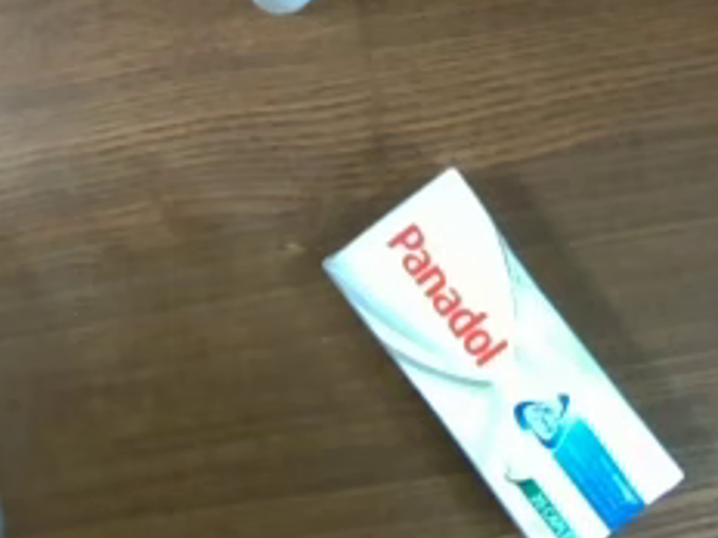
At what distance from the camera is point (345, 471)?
332 mm

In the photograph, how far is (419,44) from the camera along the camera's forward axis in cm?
32.9

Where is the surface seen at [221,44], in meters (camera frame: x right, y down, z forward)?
(-0.044, -0.074, 0.331)

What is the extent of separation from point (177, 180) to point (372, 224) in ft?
0.212

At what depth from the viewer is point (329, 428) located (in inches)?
13.08

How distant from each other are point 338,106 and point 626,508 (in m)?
0.156

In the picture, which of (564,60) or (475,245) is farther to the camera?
(564,60)

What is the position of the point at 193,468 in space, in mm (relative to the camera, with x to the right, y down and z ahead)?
(-52, 64, 334)

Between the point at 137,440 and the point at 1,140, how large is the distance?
0.348 feet

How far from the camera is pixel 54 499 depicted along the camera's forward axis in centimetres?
33.6

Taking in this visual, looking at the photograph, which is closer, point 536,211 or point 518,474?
point 518,474

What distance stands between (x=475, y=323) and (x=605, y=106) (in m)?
0.089

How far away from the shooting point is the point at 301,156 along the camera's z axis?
33.1cm

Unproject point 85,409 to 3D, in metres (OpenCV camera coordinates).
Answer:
(-0.086, 0.045, 0.335)

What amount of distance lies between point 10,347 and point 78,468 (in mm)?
44

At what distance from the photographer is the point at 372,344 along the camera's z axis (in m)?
0.331

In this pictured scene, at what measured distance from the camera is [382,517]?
33.2cm

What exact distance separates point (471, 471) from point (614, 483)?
0.160 ft

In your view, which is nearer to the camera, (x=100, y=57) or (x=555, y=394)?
(x=555, y=394)

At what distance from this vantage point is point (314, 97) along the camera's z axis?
33.0 cm

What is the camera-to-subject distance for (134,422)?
13.17 inches
